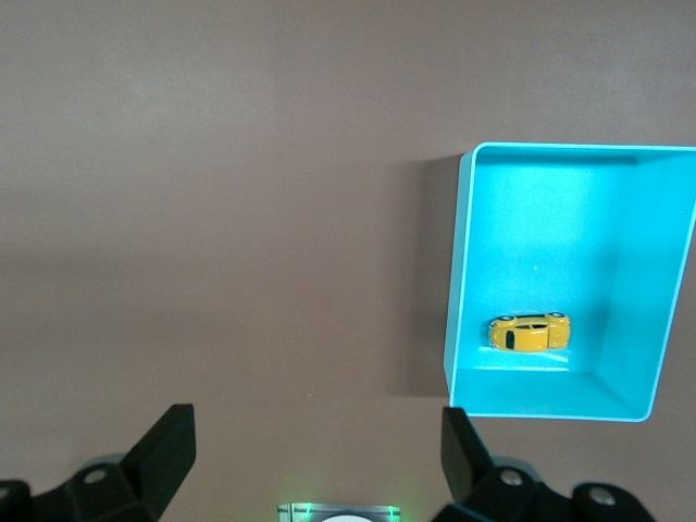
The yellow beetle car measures 1.9 in across.
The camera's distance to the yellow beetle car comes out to 21.5 in.
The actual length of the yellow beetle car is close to 4.2 in.
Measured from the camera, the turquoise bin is 21.5 in away.
